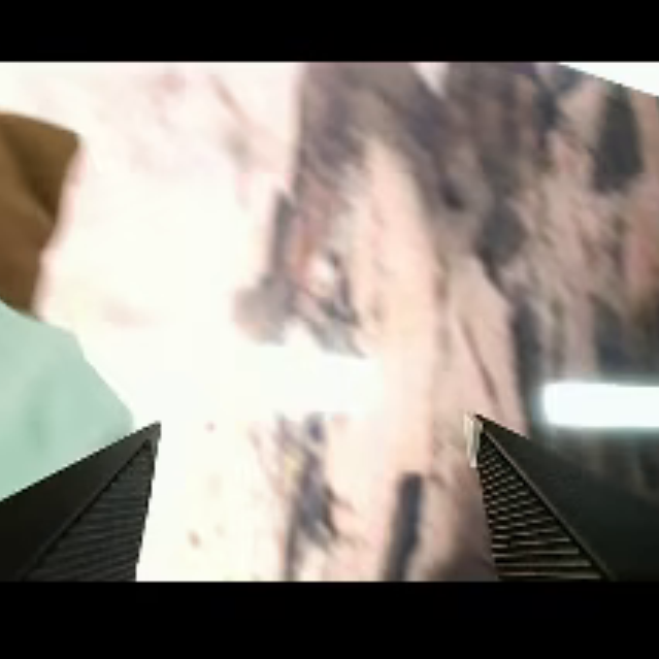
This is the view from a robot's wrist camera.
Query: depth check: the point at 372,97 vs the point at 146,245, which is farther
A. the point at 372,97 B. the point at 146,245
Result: A.
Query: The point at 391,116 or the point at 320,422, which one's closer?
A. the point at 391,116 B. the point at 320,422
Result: B.
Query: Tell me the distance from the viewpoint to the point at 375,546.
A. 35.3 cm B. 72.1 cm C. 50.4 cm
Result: C.
